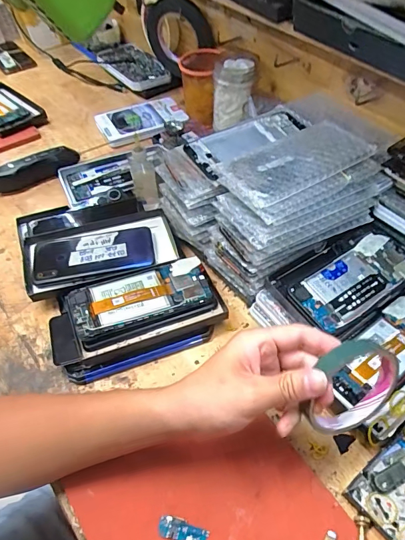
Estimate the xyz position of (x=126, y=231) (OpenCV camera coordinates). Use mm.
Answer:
(-101, -48, 534)

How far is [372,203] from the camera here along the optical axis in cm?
47.0

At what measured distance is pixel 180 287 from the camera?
46.3cm

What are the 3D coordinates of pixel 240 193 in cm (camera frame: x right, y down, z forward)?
(4.1, -7.8, 42.5)

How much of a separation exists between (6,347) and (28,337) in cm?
2.6

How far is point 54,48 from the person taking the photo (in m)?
0.95

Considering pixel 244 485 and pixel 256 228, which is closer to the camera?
pixel 244 485

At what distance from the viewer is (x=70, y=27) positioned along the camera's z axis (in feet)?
1.32

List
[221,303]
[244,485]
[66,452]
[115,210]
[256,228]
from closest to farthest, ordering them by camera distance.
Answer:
[66,452], [244,485], [256,228], [221,303], [115,210]

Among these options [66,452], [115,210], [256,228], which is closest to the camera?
[66,452]

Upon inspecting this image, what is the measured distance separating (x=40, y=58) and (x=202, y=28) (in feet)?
1.36

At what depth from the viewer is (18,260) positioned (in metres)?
0.55

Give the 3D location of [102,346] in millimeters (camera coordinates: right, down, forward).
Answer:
(-111, 88, 423)

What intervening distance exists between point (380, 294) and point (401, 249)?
78mm

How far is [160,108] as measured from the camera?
0.79m

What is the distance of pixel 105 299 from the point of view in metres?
0.44

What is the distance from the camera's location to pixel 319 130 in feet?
1.63

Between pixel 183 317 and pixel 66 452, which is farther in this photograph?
pixel 183 317

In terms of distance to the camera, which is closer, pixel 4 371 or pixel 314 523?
pixel 314 523

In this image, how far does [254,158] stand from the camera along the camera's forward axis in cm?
45.7

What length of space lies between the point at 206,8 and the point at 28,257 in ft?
1.67

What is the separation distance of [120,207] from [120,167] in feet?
0.37

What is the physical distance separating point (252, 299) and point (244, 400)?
0.21 m
